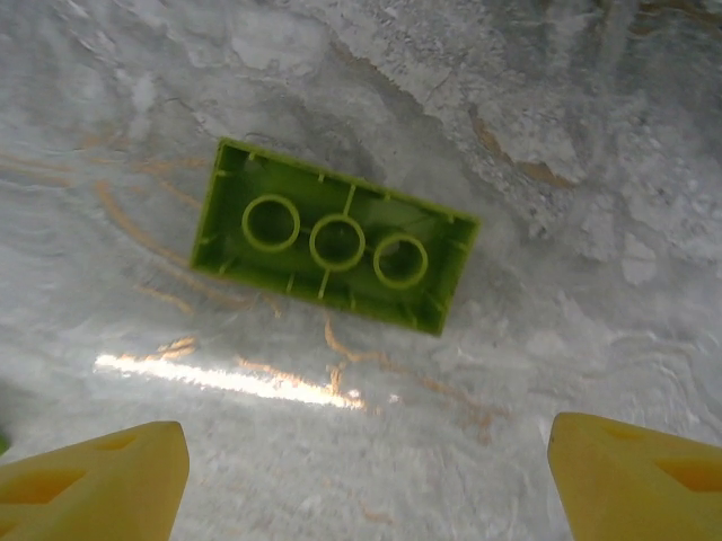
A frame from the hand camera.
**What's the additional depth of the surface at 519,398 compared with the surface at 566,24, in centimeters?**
approx. 2.4 cm

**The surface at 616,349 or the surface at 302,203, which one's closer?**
the surface at 302,203

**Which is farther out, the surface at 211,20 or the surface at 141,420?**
the surface at 141,420

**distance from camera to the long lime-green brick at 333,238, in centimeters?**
approx. 11.1 cm

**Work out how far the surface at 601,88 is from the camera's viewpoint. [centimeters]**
approx. 12.4 cm

